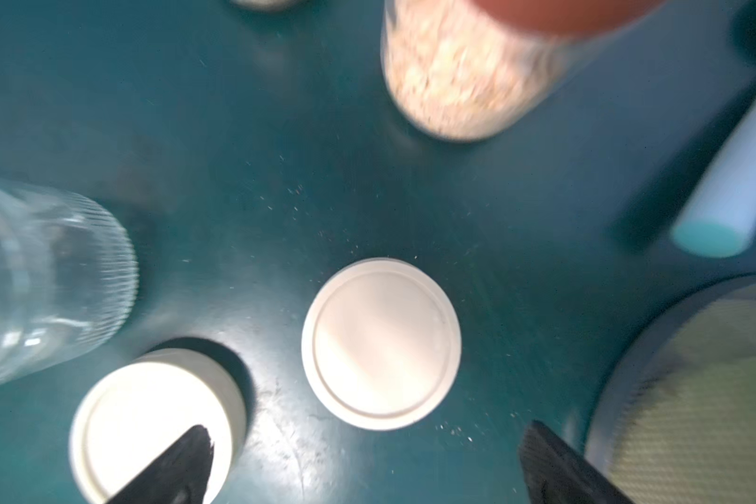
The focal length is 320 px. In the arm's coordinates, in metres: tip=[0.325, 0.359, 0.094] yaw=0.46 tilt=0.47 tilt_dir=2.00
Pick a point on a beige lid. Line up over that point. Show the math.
Beige lid: pixel (380, 342)
Where the gripper would land: (357, 370)
Gap right in the picture ≈ 0.011 m
Gap up in the picture ≈ 0.013 m
Picture right, in the arm's axes = (cos(yaw), sin(yaw)) = (cos(0.46), sin(0.46)) = (0.896, 0.444)
Picture up, in the arm's axes = (-sin(yaw), cos(yaw)) = (-0.444, 0.896)
Move = gap right * picture right + gap up * picture up = 0.011 * (0.896, 0.444) + 0.013 * (-0.444, 0.896) = (0.004, 0.017) m
Goal = tip + move = (0.325, 0.359) + (0.004, 0.017) = (0.329, 0.376) m
Distance to move = sqrt(0.004^2 + 0.017^2) = 0.017 m
Lined up to begin with (within 0.02 m)? 0.017 < 0.02, so yes
